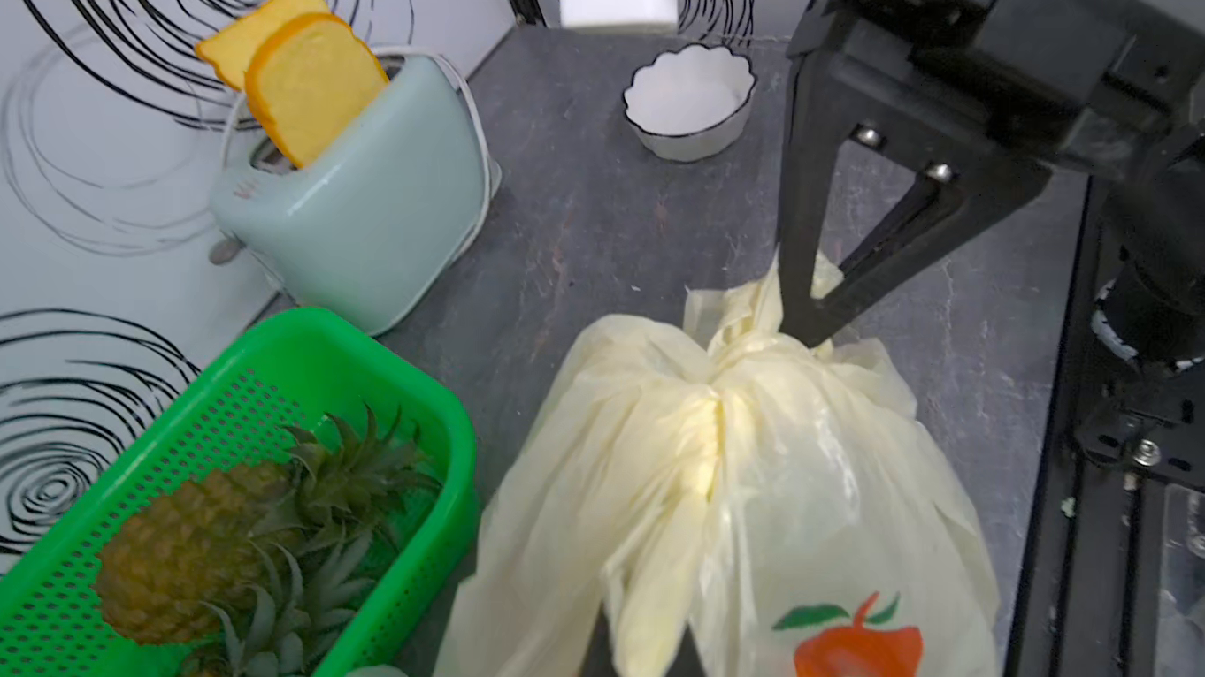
- The white bowl near x=693, y=92 less wide than 6 cm? (Y/N)
- N
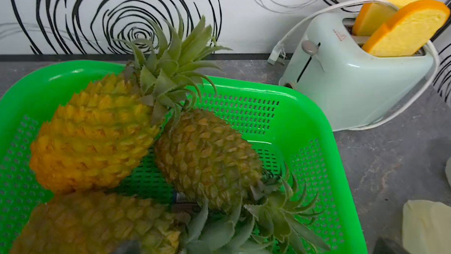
- The bumpy yellow-brown pineapple near x=209, y=162 less wide than 8 cm? (Y/N)
- N
